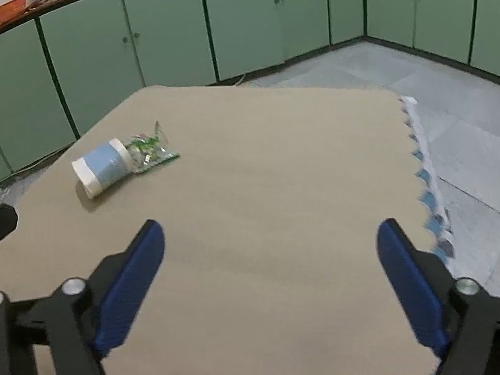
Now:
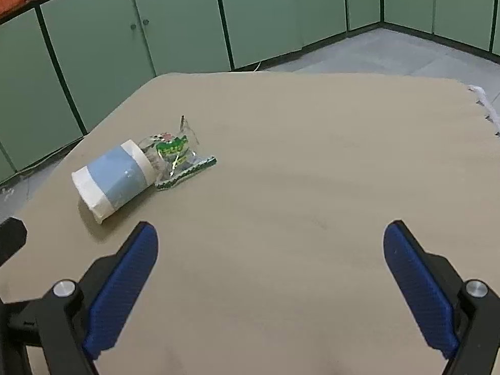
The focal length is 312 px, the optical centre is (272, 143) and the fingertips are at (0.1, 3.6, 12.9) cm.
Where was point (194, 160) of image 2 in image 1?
[163, 155]
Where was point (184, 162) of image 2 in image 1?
[156, 156]
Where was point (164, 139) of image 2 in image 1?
[141, 139]
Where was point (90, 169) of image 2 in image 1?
[85, 159]
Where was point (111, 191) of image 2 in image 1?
[100, 174]
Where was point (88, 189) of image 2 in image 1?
[84, 173]
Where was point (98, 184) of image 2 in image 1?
[91, 169]
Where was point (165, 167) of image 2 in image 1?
[141, 159]
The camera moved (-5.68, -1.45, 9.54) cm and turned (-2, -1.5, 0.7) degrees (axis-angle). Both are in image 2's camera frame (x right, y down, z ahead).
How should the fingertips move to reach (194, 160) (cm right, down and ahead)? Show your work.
Match in image 1: (163, 155)
Lens distortion: too large to triangulate
Estimated depth ~ 31.8 cm
Right of the camera ~ -8.1 cm
Down from the camera ~ 1.7 cm
Offset = (right, down, depth) - fingertips = (-8.1, 1.7, 31.8) - (0.1, 3.6, 12.9) = (-8.2, -1.9, 18.9) cm
Would the fingertips close on that exact spot? no
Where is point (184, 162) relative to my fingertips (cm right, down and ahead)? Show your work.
Match in image 1: (156, 156)
Lens distortion: too large to triangulate
Estimated depth ~ 31.3 cm
Right of the camera ~ -9.1 cm
Down from the camera ~ 2.0 cm
Offset = (right, down, depth) - fingertips = (-9.1, 2.0, 31.3) - (0.1, 3.6, 12.9) = (-9.2, -1.6, 18.4) cm
Would the fingertips close on that exact spot? no
